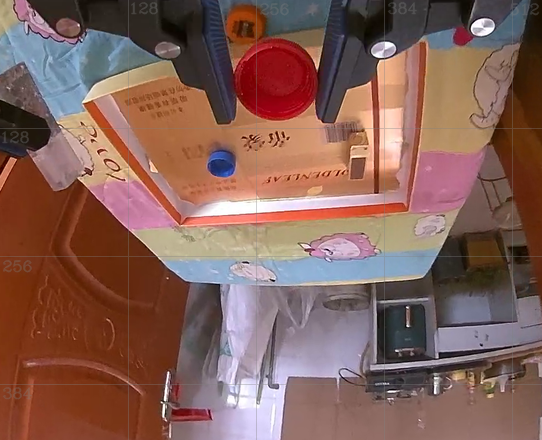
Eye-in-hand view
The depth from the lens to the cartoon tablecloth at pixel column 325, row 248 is 557 mm.
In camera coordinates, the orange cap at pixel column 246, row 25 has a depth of 220 mm.
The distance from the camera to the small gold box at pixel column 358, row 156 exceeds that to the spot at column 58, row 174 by 150 mm.
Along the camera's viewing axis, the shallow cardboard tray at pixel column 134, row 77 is 257 mm out.
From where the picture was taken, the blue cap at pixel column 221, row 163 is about 361 mm away.
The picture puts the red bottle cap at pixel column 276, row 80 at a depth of 116 mm.
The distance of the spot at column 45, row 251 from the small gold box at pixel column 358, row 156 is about 673 mm.
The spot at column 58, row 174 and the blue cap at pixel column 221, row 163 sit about 209 mm from each other.
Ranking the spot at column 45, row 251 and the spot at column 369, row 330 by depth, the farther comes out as the spot at column 369, row 330.
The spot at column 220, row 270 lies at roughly 685 mm from the camera.
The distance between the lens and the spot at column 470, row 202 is 1481 mm.
